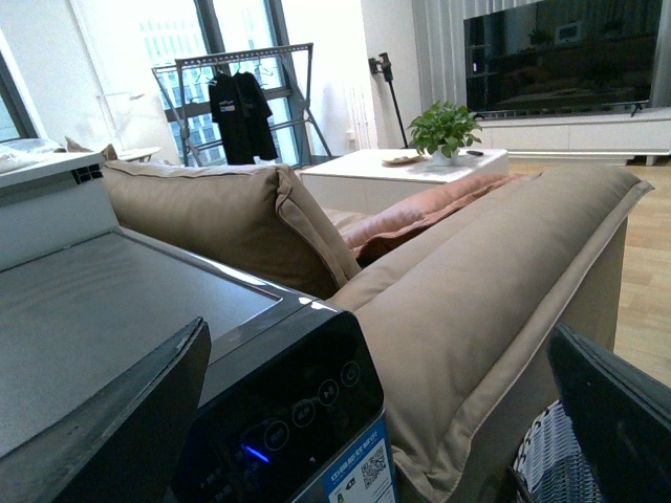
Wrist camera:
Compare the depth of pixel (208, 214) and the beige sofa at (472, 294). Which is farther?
pixel (208, 214)
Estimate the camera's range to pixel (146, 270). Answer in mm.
472 mm
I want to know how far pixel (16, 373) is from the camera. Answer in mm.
312 mm
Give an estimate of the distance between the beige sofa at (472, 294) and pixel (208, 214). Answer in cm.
47.4 cm
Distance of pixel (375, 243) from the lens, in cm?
112.2 cm
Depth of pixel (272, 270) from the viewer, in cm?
74.4 cm
